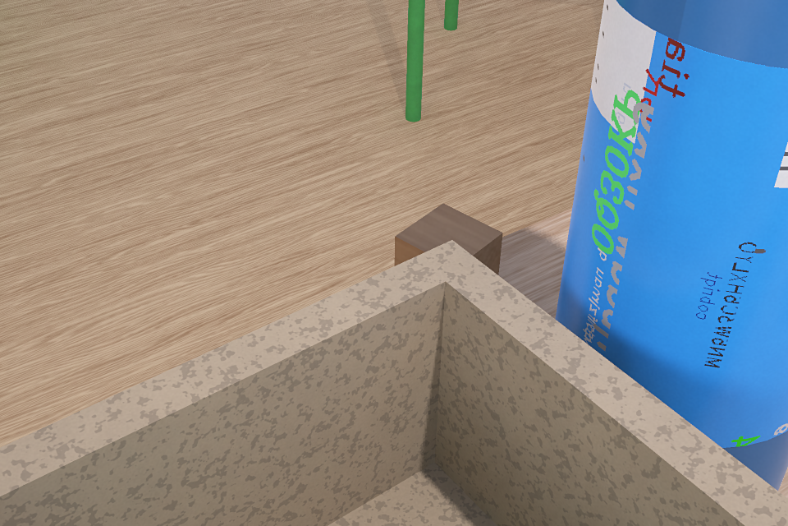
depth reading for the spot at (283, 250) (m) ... 1.48
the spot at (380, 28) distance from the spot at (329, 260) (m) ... 0.78
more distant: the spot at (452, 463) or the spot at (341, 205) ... spot at (341, 205)
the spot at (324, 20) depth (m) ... 2.10
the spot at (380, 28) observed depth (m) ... 2.08
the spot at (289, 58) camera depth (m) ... 1.96
